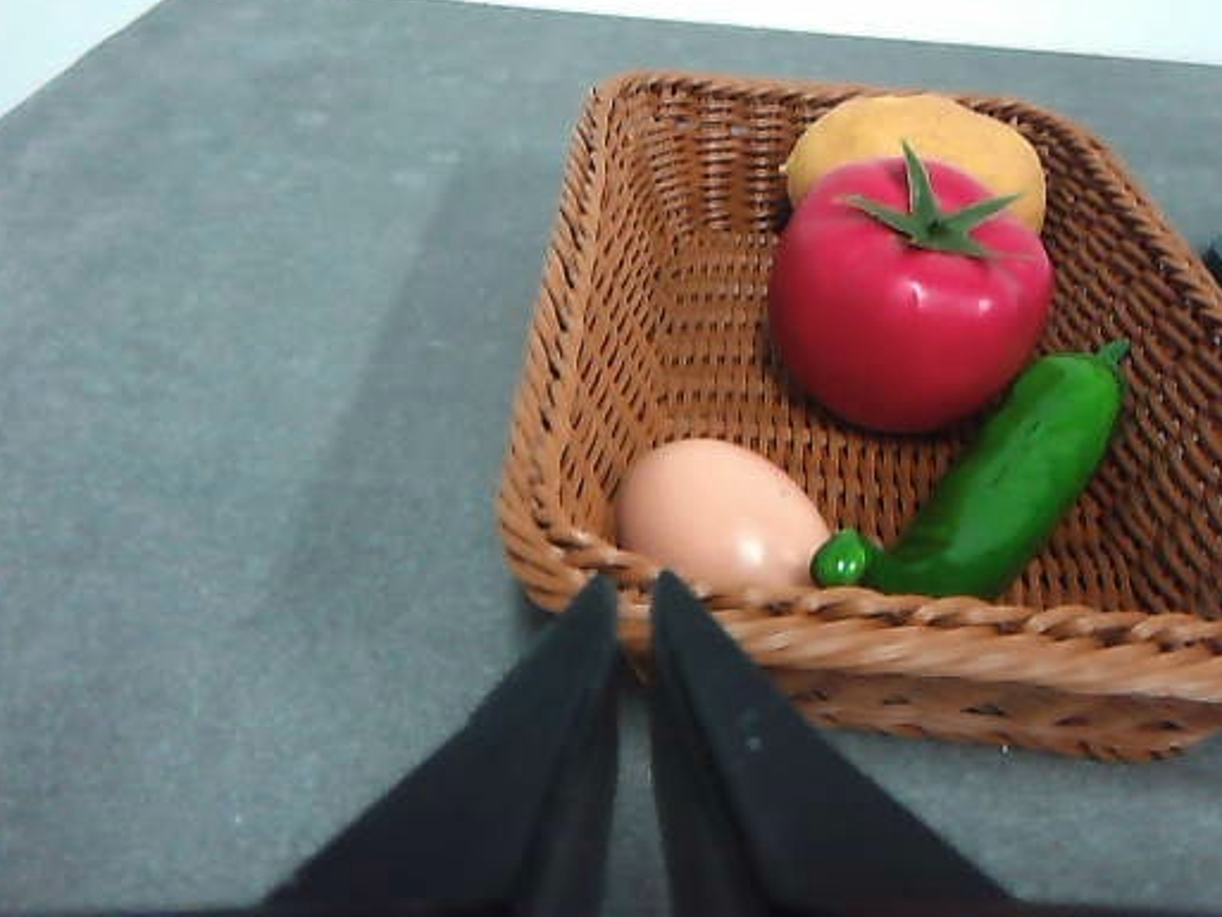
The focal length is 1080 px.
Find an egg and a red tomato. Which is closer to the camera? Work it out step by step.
Egg: at (720, 513), depth: about 24.4 cm
Red tomato: at (911, 303), depth: about 28.5 cm
Compare the depths: 24.4 < 28.5
Answer: egg
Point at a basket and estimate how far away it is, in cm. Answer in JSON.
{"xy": [644, 298], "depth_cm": 36.0}
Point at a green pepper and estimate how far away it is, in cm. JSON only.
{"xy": [1011, 472], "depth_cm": 27.5}
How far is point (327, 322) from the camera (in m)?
0.378
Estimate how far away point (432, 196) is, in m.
0.468
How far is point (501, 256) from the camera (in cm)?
42.8
